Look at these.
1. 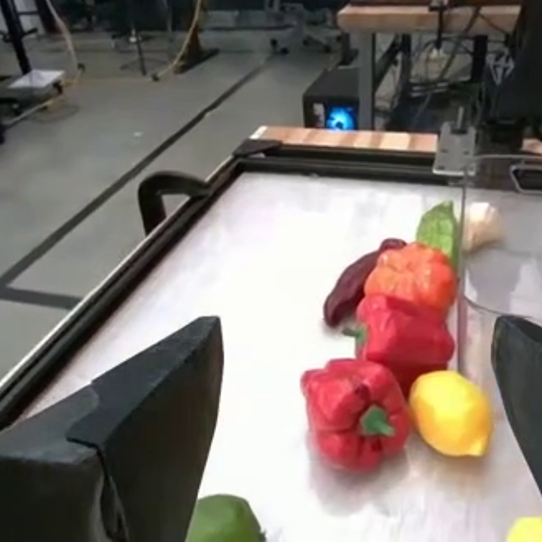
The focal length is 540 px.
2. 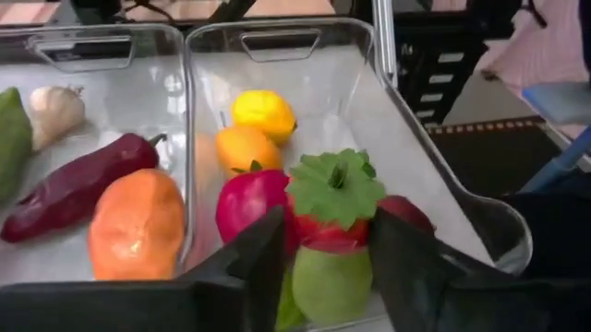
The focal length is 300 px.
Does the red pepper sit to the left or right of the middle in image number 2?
Left

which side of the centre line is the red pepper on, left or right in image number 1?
Right

